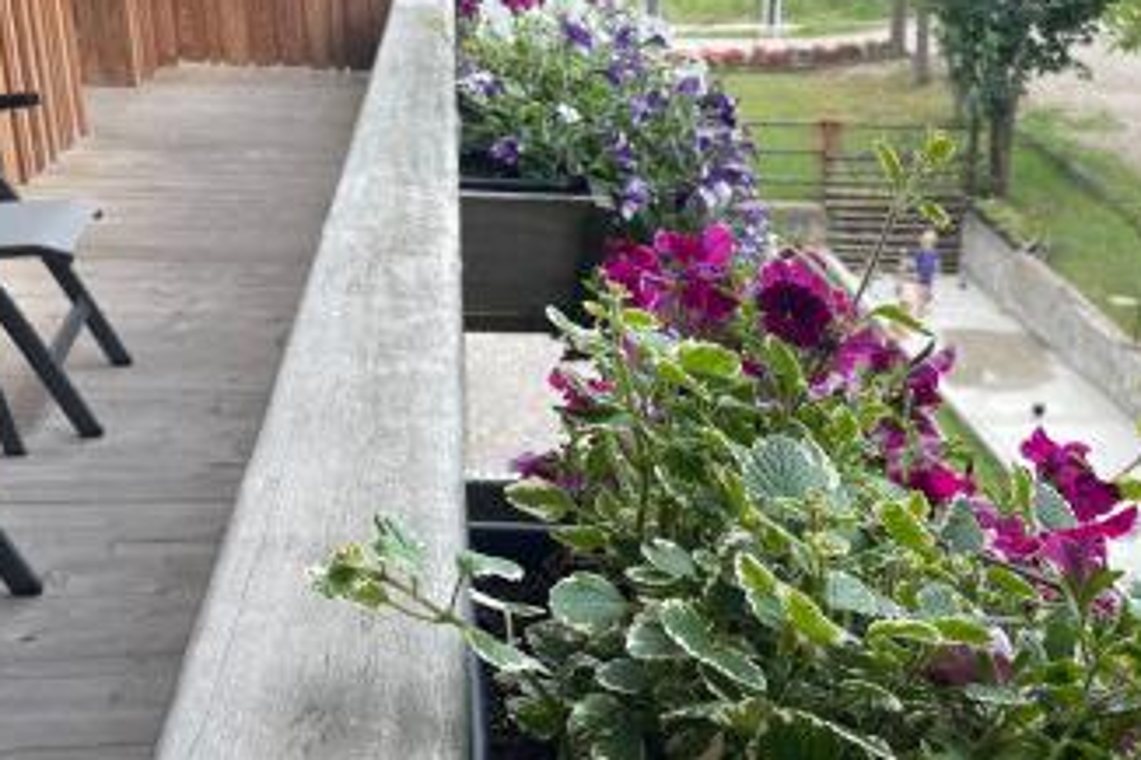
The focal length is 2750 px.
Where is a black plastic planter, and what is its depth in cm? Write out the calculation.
Position in the image: (526, 250)
Edge pixels: (481, 330), (561, 187)
Size in the image = √((561 − 481)² + (330 − 187)²) = 164 px
Real size ≈ 22.0 cm
Distance from the camera = focal length × real size / size in the image = 2750 × 22.0 / 164 = 368.9 cm
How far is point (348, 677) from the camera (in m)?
2.929
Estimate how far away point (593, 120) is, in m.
3.688
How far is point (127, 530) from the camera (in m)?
3.697
